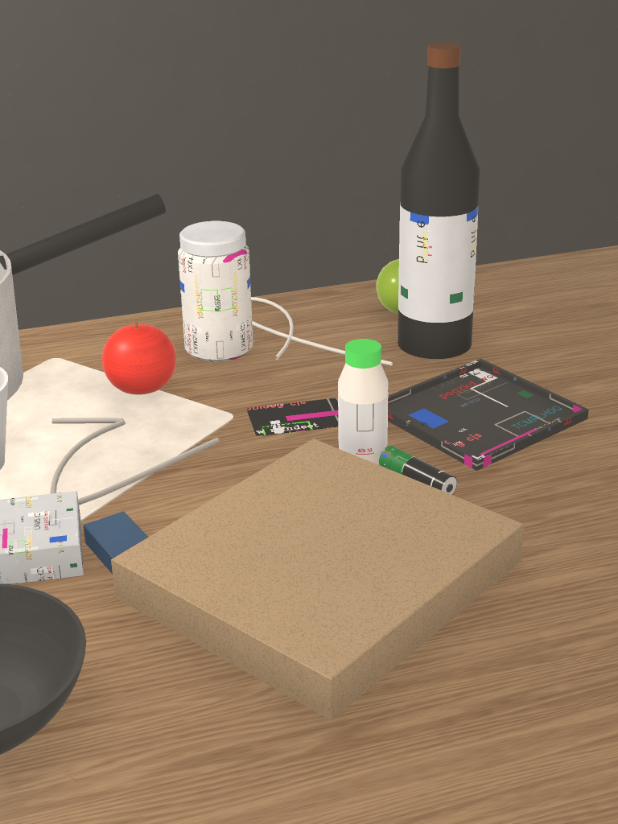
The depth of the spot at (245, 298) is 1245 mm.
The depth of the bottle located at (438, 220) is 1193 mm.
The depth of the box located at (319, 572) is 887 mm.
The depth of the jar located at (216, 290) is 1222 mm.
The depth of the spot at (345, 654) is 808 mm.
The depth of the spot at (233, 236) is 1215 mm.
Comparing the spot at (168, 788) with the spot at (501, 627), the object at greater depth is the spot at (501, 627).
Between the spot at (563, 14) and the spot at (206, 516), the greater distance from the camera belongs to the spot at (563, 14).
